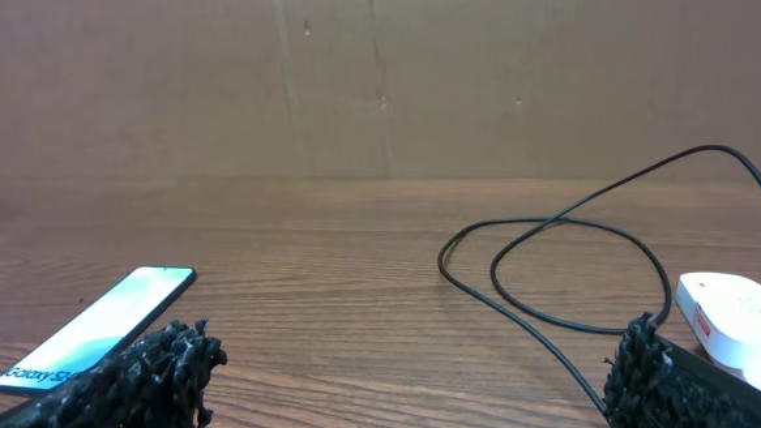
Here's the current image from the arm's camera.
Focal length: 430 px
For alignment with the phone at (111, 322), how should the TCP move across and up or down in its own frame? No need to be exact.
It's 0.28 metres to the left and 0.20 metres down.
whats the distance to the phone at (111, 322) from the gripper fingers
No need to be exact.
I estimate 0.41 metres.
